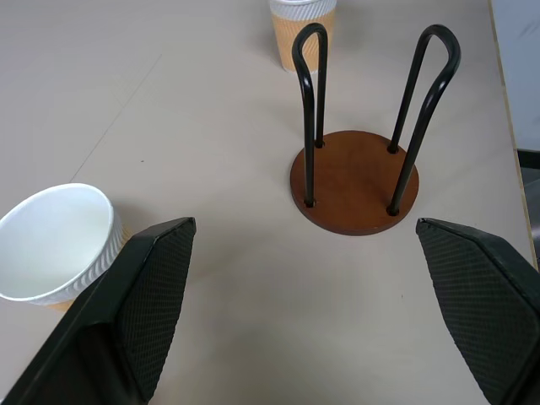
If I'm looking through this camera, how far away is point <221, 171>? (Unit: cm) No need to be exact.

It's about 31 cm away.

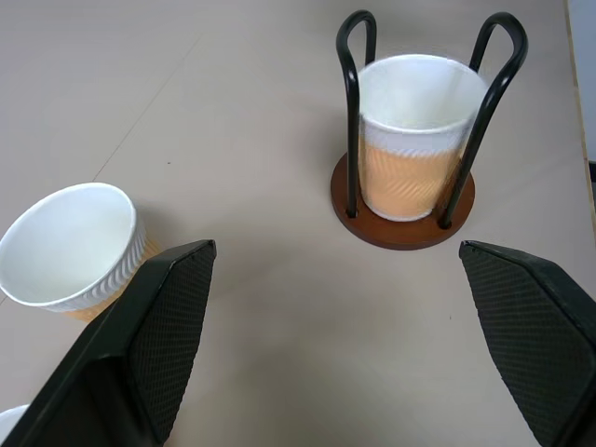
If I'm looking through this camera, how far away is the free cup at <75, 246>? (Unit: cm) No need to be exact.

It's about 22 cm away.

